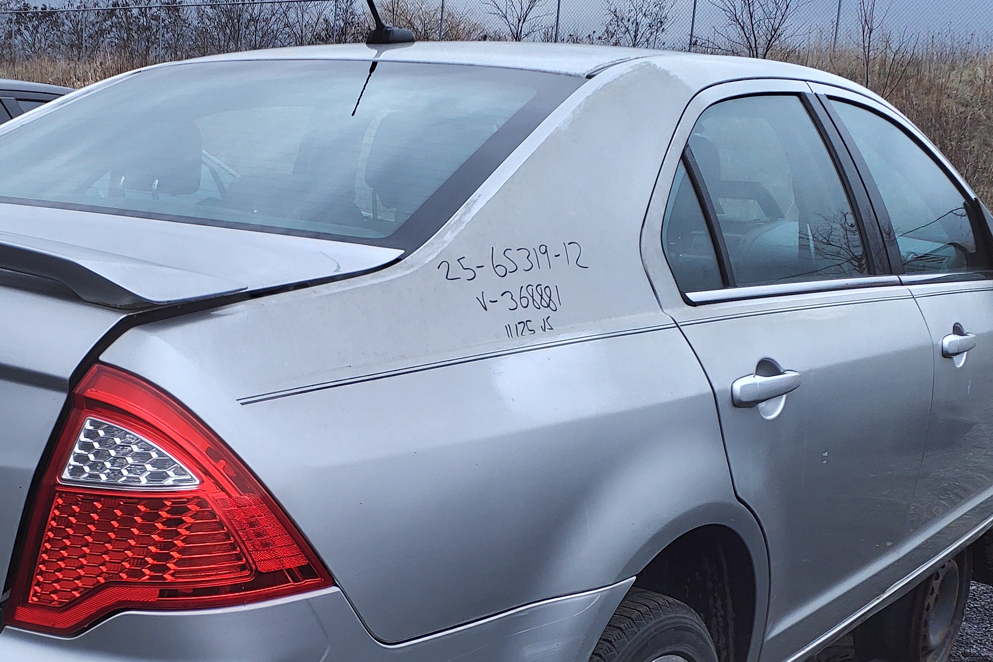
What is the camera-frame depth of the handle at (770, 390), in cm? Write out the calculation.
Edge pixels: (731, 395), (800, 376)
Physical size across the view ~ 11.9 cm
Size in the image = sqrt((800 - 731)**2 + (395 - 376)**2) = 72 px
Focal length ~ 1280 px
Depth = focal length * physical size / size in the image = 1280 * 11.9 / 72 = 211.6 cm
